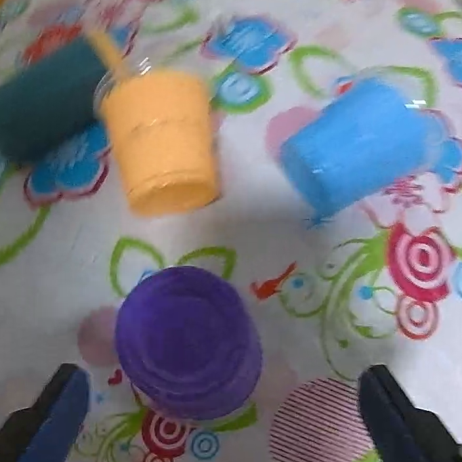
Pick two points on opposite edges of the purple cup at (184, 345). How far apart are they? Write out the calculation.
Physical size ≈ 5.2 cm
Edges: (122, 369), (252, 321)
Size in pixels = √((252 - 122)² + (369 - 321)²) = 139 px
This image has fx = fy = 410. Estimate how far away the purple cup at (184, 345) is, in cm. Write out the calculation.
Distance from the camera = focal length · physical size / size in pixels = 410 · 5.2 / 139 = 15.3 cm
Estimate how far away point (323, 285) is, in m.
0.23
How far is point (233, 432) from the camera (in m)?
0.21
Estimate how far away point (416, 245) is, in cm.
24.3
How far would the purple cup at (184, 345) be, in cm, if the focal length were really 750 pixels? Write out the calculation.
Distance from the camera = focal length · physical size / size in pixels = 750 · 5.2 / 139 = 28.1 cm
